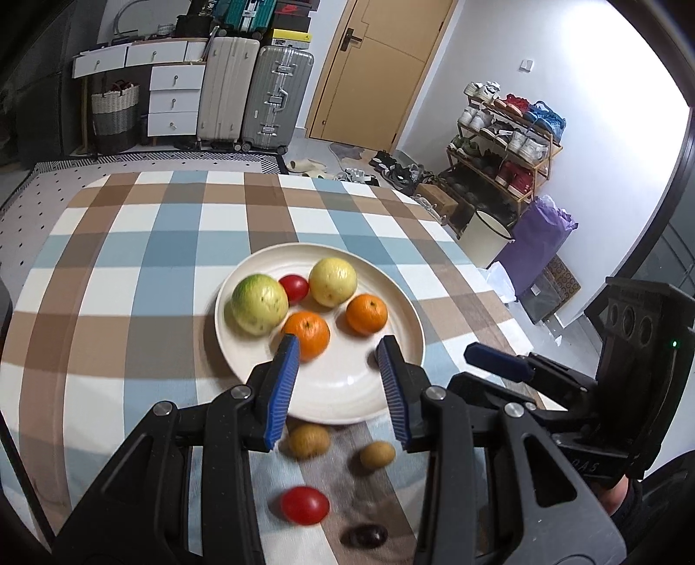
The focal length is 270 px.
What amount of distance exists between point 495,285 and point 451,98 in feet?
5.573

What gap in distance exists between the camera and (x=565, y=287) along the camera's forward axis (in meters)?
1.094

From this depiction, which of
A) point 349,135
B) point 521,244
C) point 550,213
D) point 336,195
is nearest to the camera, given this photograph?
point 336,195

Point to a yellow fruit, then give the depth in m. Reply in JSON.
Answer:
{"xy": [332, 281], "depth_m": 0.245}

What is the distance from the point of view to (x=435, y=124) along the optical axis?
2.040 metres

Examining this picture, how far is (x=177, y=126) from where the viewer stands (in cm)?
128.2

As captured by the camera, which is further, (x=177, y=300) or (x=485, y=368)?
(x=177, y=300)

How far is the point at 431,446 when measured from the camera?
6.1 centimetres

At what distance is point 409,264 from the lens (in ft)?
1.281

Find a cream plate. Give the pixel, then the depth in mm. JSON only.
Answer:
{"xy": [347, 400], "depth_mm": 207}

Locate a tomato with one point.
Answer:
(304, 504)

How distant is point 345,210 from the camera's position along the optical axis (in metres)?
0.448

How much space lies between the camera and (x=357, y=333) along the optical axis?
0.862 ft

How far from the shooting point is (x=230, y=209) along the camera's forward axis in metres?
0.351

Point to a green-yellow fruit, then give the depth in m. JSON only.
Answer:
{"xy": [259, 309], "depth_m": 0.199}

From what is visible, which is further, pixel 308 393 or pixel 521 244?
pixel 521 244

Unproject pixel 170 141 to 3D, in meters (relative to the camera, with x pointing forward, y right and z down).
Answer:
(1.380, -1.138, -0.876)

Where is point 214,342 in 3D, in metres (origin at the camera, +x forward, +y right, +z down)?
(0.210, -0.109, 0.061)

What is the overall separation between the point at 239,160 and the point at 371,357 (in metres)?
1.561

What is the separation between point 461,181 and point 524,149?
560mm

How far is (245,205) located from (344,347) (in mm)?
254
